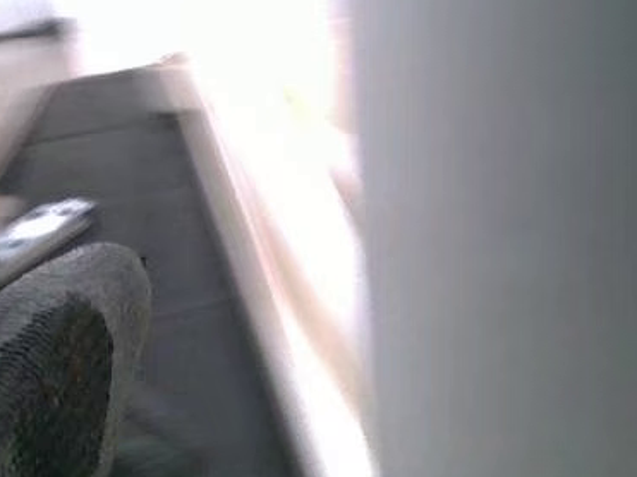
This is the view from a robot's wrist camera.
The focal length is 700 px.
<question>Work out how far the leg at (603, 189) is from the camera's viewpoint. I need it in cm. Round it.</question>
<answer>around 9 cm</answer>
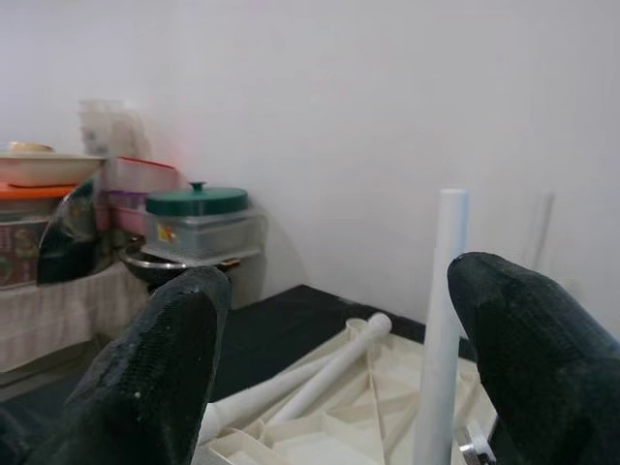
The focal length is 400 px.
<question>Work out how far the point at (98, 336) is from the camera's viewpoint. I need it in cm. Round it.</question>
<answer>around 124 cm</answer>
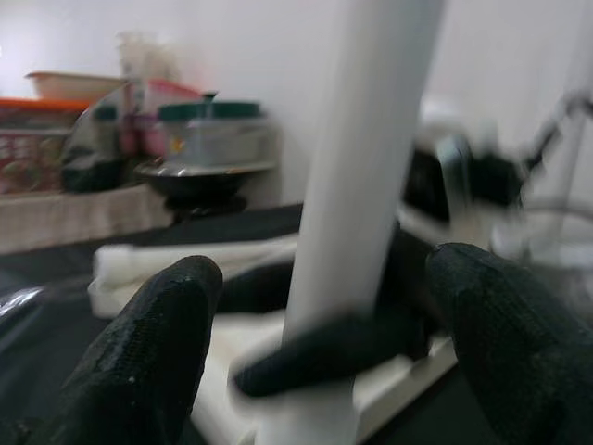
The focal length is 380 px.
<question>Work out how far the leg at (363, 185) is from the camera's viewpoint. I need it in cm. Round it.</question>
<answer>around 14 cm</answer>
